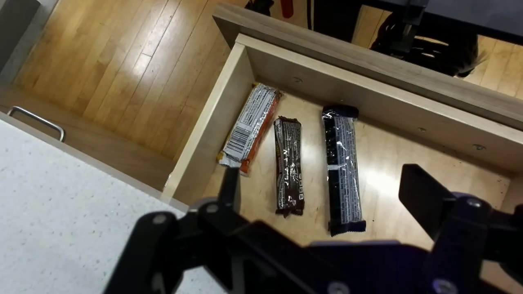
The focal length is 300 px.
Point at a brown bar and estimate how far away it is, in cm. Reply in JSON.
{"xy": [289, 168], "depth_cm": 36.9}
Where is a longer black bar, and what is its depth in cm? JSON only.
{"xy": [345, 171], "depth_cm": 36.7}
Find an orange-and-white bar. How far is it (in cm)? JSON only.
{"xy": [250, 126], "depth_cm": 38.7}
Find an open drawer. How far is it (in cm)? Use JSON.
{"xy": [392, 138], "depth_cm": 38.6}
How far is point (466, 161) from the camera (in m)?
0.367
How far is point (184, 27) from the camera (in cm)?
127.8
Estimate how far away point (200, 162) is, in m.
0.359
